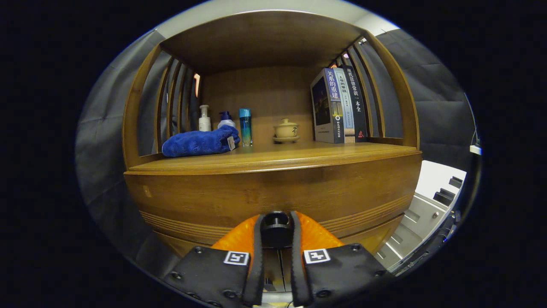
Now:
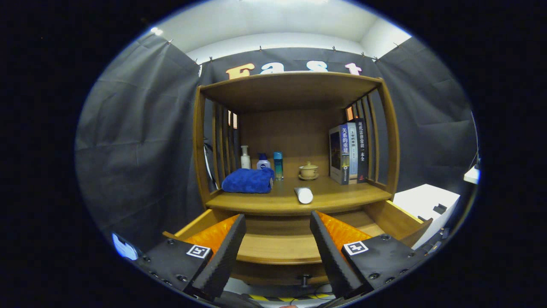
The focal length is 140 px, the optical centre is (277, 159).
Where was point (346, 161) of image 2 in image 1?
[338, 110]
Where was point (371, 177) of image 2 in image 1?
[374, 134]
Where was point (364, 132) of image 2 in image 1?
[355, 80]
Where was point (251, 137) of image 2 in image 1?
[214, 99]
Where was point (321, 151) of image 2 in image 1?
[302, 110]
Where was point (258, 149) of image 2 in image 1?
[223, 112]
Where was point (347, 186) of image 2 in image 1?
[342, 144]
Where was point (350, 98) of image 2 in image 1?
[333, 50]
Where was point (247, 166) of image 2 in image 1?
[205, 129]
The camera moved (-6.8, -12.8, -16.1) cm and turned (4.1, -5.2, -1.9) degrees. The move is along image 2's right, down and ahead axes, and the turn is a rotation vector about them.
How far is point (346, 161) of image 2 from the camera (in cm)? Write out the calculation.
Match in image 1: (338, 110)
Lens distortion: too large to triangulate
Estimated depth: about 47.8 cm
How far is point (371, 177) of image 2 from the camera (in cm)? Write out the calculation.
Match in image 1: (374, 134)
Lens distortion: too large to triangulate
Estimated depth: about 45.6 cm
